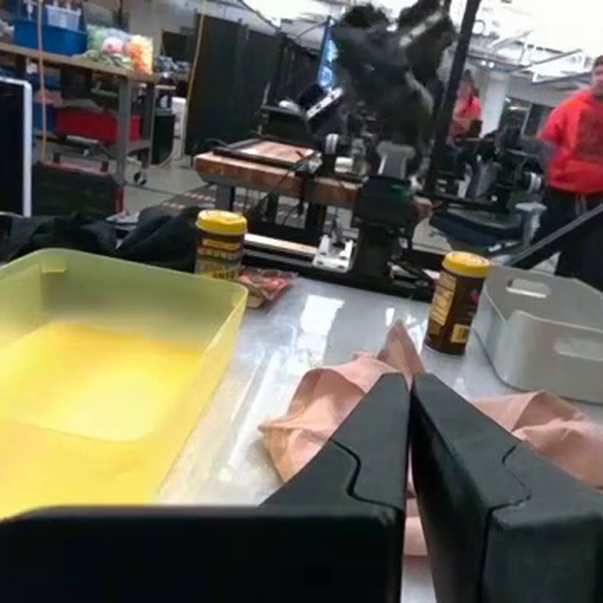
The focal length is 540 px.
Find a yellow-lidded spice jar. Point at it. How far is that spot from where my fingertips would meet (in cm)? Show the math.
Where the fingertips would meet: pixel (412, 401), depth ≈ 11.0 cm
Yellow-lidded spice jar: pixel (464, 268), depth ≈ 58.7 cm
Forward = object depth - fingertip depth = 58.7 - 11.0 = 47.7 cm
Right of the fingertips ≈ 10.1 cm
Down from the fingertips ≈ -5.9 cm
Total distance = √(forward² + right² + down²) = √(47.7² + 10.1² + (-5.9)²) = 49.1 cm
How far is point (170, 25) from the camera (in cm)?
474.8
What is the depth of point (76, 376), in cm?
42.8
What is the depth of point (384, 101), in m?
0.59
